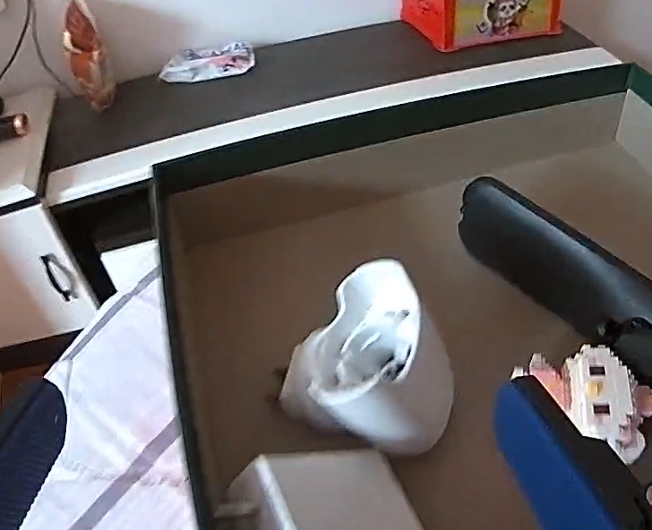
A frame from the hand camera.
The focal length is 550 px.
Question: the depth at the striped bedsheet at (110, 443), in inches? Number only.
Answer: 8.1

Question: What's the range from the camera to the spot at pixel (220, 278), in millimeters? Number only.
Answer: 260

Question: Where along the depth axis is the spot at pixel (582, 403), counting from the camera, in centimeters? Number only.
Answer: 17.5

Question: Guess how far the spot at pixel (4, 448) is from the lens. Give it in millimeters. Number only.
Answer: 80

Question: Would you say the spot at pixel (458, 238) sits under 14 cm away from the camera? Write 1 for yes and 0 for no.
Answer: 0

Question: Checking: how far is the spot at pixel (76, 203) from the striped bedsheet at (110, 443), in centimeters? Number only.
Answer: 75.4

